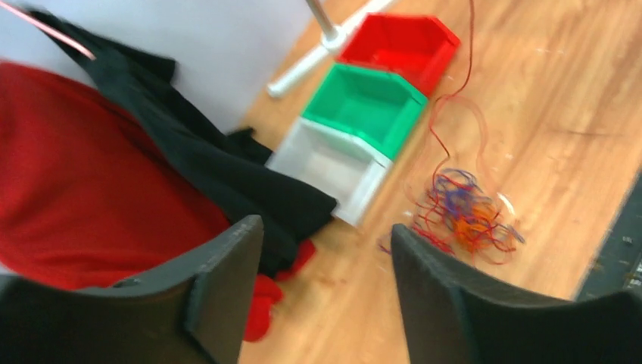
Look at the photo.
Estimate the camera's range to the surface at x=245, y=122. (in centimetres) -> 73.8 centimetres.
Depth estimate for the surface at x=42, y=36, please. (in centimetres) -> About 48.1 centimetres from the camera.
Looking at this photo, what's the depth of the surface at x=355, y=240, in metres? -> It's about 0.515 metres away.
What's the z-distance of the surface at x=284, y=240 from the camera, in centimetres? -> 36.7 centimetres.
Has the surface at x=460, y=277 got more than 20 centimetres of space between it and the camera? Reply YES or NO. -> NO
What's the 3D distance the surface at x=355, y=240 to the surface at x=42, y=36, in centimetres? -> Looks like 56.1 centimetres.
